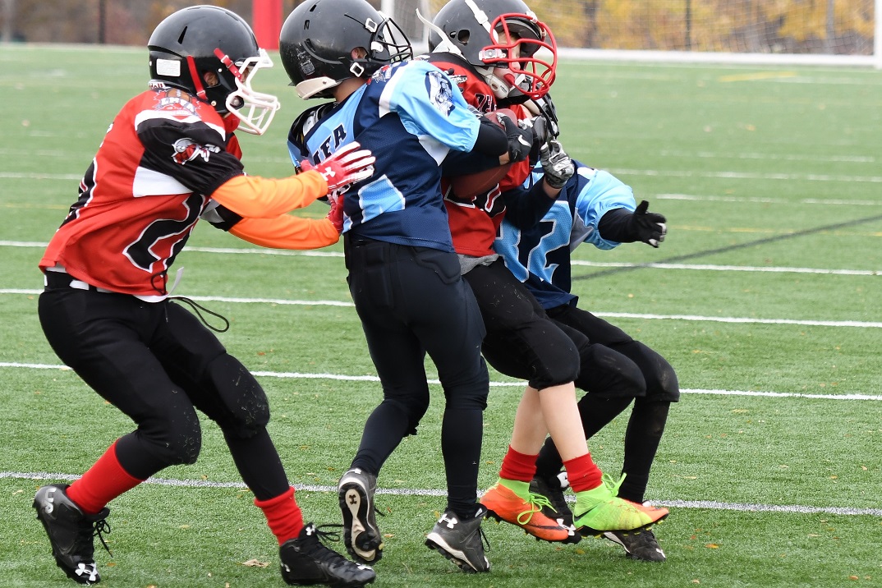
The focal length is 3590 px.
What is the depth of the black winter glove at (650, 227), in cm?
925.0
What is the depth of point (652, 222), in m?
9.21
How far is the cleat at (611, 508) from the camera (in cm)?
930.0
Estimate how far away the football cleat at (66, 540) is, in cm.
876.0
